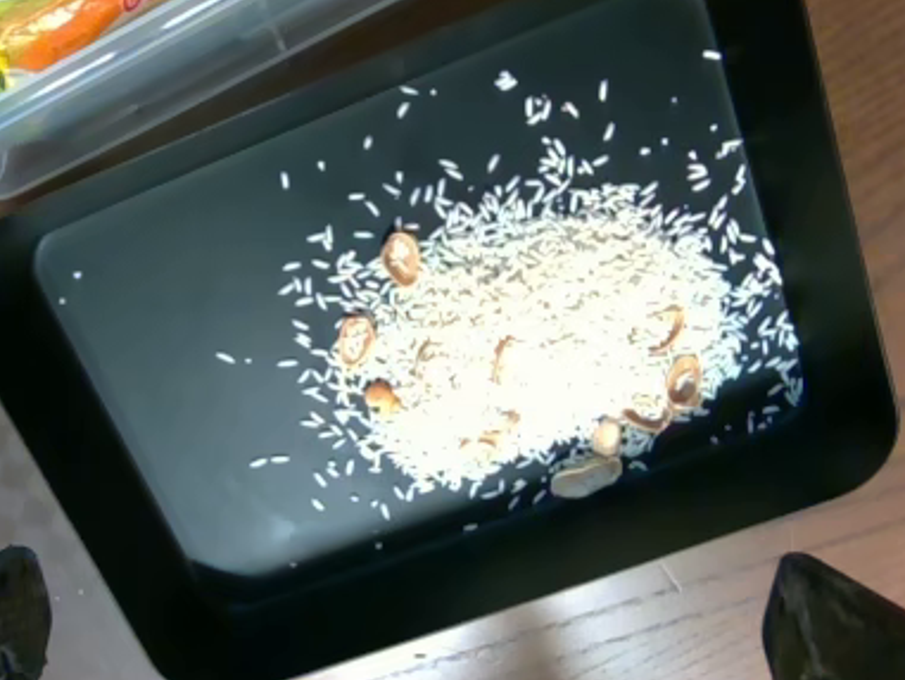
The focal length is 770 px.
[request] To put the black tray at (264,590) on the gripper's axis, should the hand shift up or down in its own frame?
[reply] You'd move down.
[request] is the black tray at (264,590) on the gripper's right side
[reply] Nope
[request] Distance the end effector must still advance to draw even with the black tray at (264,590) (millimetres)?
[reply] The black tray at (264,590): 171 millimetres.
